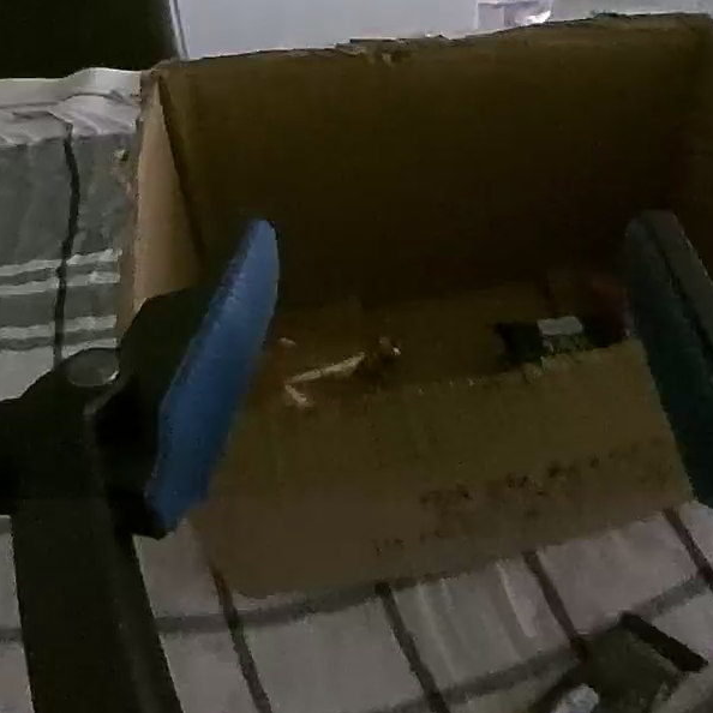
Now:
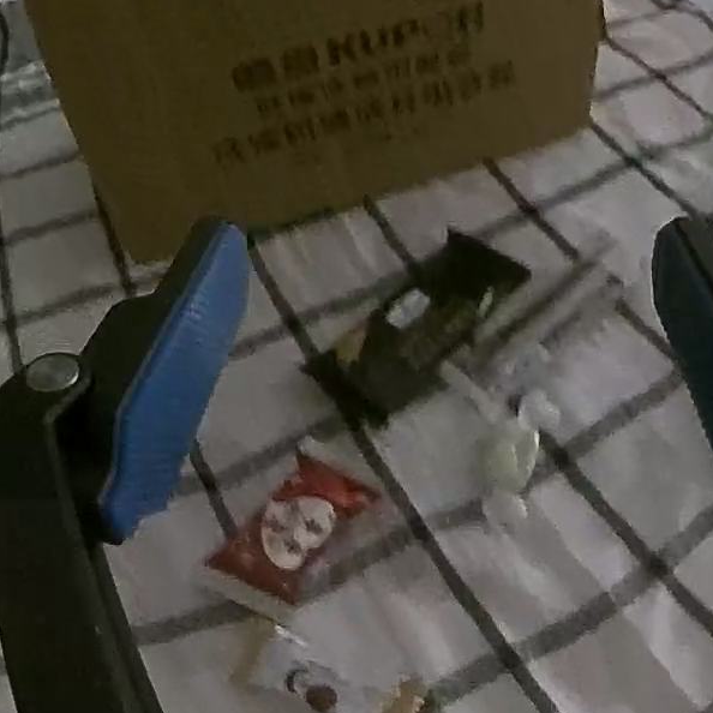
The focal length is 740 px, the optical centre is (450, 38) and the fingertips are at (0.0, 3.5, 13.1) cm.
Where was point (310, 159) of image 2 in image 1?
[481, 537]
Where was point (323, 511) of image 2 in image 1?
out of view
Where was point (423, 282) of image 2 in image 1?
[591, 674]
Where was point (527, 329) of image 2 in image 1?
out of view
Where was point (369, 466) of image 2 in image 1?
out of view
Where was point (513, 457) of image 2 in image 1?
out of view
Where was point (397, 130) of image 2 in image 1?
[590, 507]
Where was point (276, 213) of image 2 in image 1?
[422, 569]
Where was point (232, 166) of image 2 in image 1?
[387, 550]
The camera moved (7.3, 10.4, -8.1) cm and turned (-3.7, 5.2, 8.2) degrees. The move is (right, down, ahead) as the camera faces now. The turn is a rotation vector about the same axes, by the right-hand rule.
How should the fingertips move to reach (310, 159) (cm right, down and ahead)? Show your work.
In image 1: (481, 537)
Lens distortion: too large to triangulate
Estimated depth ≈ 30.3 cm
Right of the camera ≈ -5.9 cm
Down from the camera ≈ 5.0 cm
Offset = (right, down, depth) - fingertips = (-5.9, 5.0, 30.3) - (0.0, 3.5, 13.1) = (-5.9, 1.5, 17.2) cm
If I closed now, would that point be between the fingertips? no
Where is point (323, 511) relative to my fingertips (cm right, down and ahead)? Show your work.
In image 1: out of view, so can't triangulate
Estimated depth ≈ 19.3 cm
Right of the camera ≈ -3.9 cm
Down from the camera ≈ 14.7 cm
Offset = (right, down, depth) - fingertips = (-3.9, 14.7, 19.3) - (0.0, 3.5, 13.1) = (-3.9, 11.2, 6.2) cm
If I closed now, would that point be between the fingertips? no
